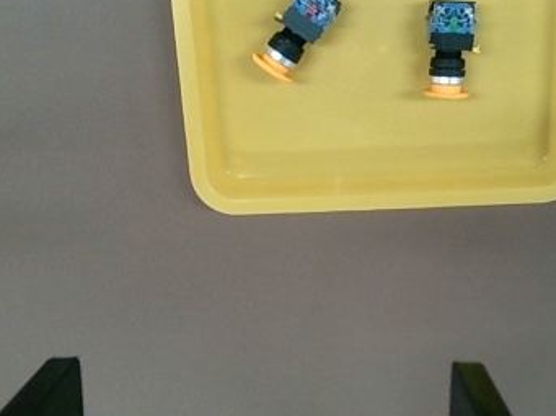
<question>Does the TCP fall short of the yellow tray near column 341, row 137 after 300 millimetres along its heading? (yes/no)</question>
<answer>yes</answer>
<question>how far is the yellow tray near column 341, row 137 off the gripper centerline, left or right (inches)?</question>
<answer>right by 1.5 inches</answer>
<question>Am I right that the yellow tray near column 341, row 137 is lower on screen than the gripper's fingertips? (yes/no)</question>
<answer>no</answer>
